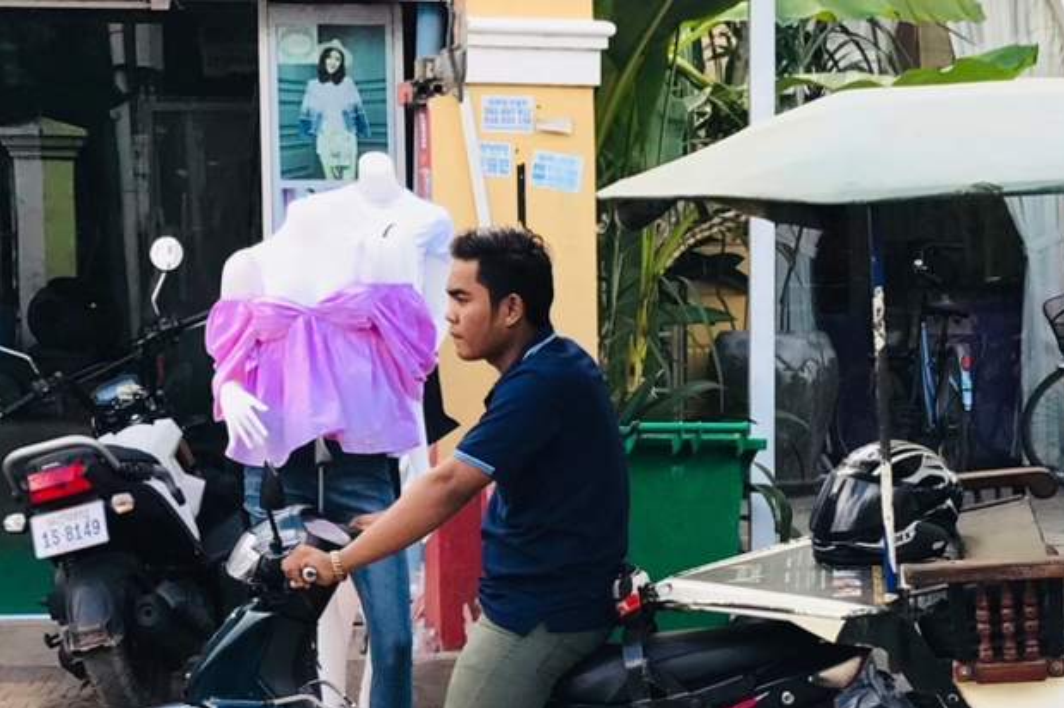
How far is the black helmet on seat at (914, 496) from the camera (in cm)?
605.5
